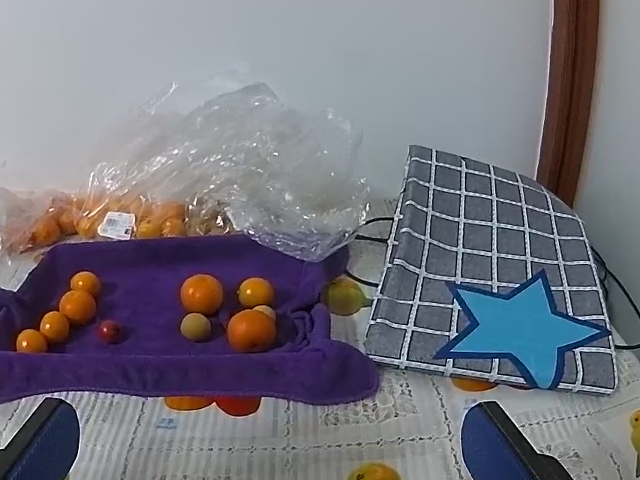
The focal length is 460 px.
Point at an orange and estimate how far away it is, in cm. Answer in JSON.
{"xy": [251, 331], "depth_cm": 39.2}
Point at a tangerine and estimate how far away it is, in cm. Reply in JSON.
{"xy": [76, 304], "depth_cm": 45.0}
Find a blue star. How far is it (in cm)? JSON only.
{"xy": [518, 325], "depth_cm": 38.1}
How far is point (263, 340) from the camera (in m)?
0.396
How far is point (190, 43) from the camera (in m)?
0.572
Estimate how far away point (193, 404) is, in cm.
37.2
